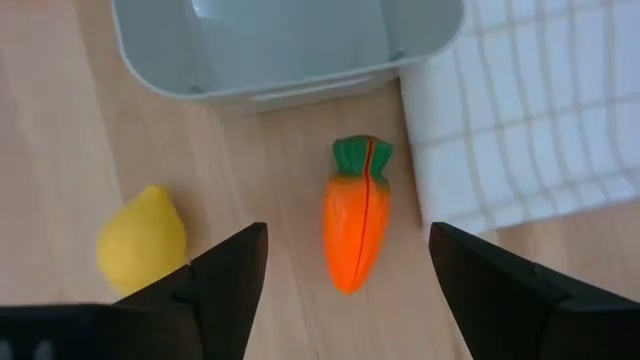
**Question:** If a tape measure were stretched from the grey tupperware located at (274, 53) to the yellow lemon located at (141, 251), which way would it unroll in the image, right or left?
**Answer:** left

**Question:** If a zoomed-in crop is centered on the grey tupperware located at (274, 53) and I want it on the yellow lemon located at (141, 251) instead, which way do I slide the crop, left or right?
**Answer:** left

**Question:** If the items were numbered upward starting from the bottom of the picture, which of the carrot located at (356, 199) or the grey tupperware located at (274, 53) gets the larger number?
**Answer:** the grey tupperware

